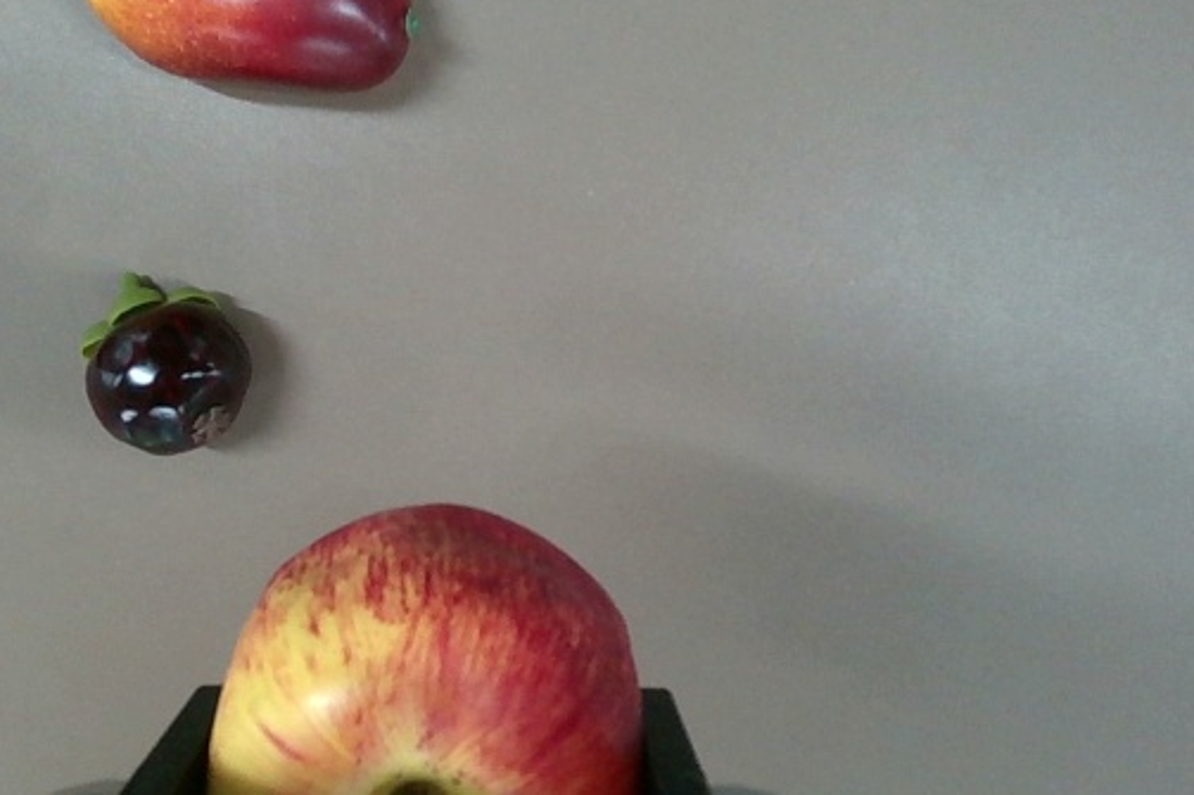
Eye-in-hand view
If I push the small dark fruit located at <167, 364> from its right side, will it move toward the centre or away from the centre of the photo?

away from the centre

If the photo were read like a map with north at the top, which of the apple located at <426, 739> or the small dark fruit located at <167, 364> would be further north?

the small dark fruit

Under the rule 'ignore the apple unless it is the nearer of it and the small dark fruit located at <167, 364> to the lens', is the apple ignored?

no

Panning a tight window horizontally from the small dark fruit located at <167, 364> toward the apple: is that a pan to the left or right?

right

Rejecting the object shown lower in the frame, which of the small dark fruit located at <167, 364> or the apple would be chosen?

the small dark fruit

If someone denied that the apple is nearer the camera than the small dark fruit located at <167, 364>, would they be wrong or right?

wrong

